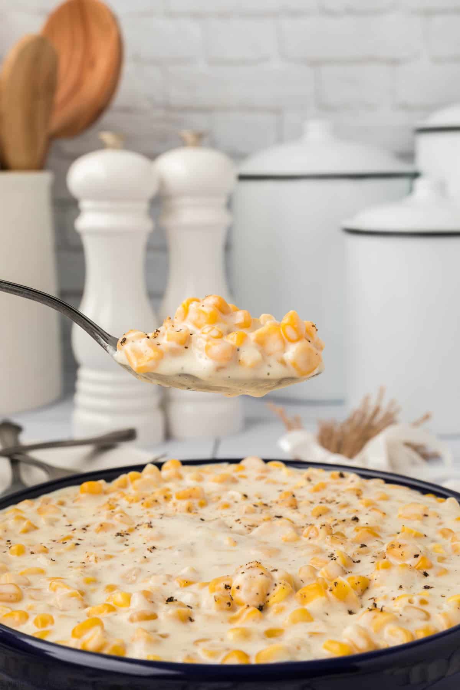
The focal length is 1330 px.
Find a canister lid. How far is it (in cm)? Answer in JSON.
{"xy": [321, 158], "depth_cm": 103.1}
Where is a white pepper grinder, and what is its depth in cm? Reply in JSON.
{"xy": [114, 286], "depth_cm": 97.5}
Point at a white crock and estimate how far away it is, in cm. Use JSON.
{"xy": [307, 234], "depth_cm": 105.3}
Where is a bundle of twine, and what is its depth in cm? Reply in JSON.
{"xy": [357, 426], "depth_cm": 91.3}
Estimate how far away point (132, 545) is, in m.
0.660
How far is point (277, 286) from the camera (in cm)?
107.4
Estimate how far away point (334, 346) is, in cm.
106.7
